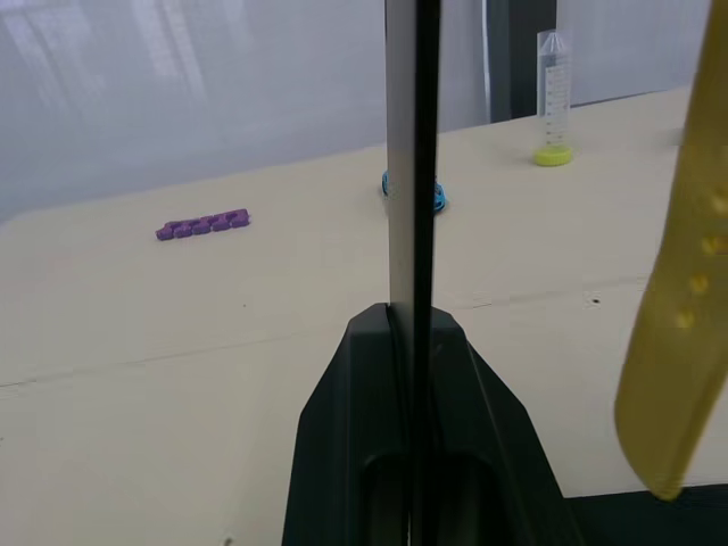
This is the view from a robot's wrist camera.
The distance between the lens and point (320, 407) is 7 cm.
Seen from the camera, point (481, 307) lies at a depth of 27 cm.
In this image, the depth of point (709, 380) is roughly 7 cm.
From where the picture was taken, point (563, 154) is about 44 cm away.
Between point (678, 399) and point (481, 307), the distance is 20 cm.
The estimated distance from point (320, 407) to point (378, 397) is 1 cm.
